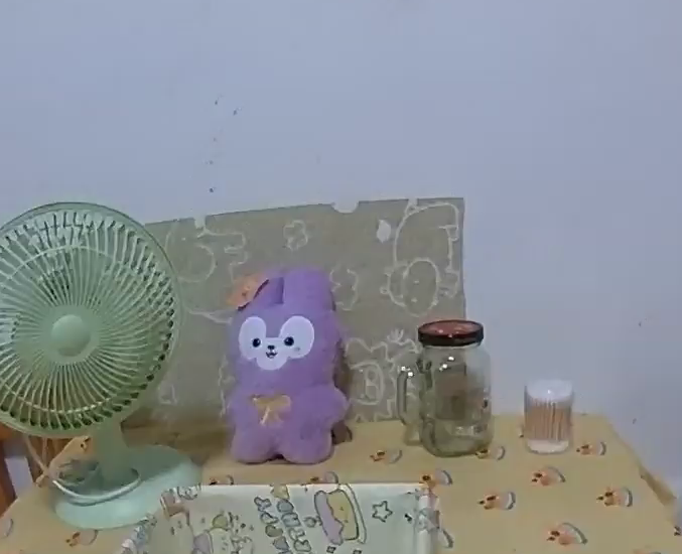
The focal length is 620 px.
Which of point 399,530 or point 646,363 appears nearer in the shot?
point 399,530

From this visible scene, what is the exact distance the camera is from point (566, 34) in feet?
2.282

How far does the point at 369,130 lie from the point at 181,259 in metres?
0.278

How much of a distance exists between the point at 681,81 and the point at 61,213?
71.3 cm

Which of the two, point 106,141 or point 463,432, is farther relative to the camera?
point 106,141

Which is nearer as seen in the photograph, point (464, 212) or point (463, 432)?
point (463, 432)

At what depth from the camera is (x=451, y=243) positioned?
743 mm

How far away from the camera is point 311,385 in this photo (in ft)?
2.236

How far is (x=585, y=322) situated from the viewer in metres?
0.739

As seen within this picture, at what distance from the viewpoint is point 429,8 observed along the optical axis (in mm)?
707

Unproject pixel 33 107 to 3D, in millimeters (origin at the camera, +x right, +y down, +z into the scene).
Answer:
(-418, -254, 760)

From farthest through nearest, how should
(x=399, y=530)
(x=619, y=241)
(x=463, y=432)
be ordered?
(x=619, y=241), (x=463, y=432), (x=399, y=530)

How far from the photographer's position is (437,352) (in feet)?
2.130

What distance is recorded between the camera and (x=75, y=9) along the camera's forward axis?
2.416ft

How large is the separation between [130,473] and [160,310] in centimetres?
20.3

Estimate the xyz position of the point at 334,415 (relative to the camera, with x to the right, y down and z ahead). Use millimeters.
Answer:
(-7, 154, 683)

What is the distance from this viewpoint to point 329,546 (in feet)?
1.343

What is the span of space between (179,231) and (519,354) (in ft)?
1.488

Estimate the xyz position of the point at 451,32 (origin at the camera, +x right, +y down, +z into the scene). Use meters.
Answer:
(0.123, -0.303, 0.709)

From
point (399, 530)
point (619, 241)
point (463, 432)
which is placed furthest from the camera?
point (619, 241)

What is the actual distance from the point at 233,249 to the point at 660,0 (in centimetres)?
63.2

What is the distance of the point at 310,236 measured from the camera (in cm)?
75.8

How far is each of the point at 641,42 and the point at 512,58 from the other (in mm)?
170
